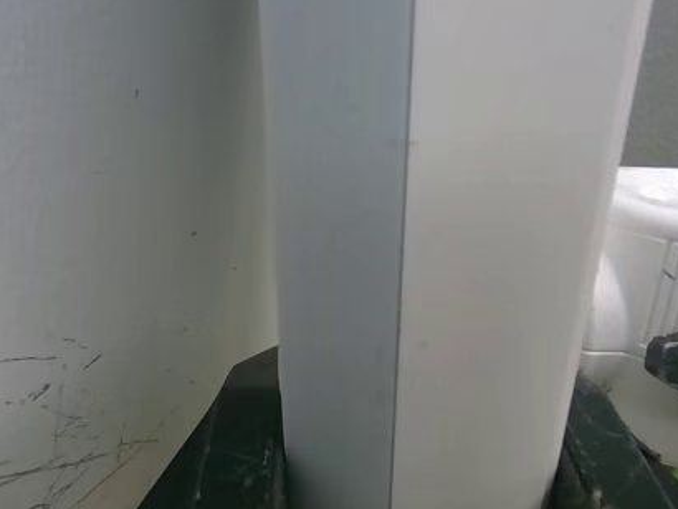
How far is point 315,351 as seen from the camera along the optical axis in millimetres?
60

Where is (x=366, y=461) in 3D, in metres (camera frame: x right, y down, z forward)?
(0.002, 0.020, 0.060)

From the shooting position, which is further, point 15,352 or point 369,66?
point 15,352

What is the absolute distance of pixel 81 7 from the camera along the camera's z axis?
88 millimetres

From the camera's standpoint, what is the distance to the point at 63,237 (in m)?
0.094

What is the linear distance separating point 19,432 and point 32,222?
0.032m

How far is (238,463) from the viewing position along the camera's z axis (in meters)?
0.063

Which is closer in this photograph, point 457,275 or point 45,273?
point 457,275

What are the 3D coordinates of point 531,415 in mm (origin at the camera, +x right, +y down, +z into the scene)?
(18, 15, 61)

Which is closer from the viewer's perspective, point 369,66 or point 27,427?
point 369,66

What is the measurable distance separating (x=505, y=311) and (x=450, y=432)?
0.012 meters

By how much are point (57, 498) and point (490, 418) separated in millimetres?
79

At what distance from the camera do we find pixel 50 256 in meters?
0.093

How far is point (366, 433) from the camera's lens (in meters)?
0.060

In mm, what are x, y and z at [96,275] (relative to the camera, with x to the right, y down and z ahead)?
(-37, 3, 101)

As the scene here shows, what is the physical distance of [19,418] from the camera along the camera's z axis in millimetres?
94

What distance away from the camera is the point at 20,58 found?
0.082 m

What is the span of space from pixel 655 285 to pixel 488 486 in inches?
2.08

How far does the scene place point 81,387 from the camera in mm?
103
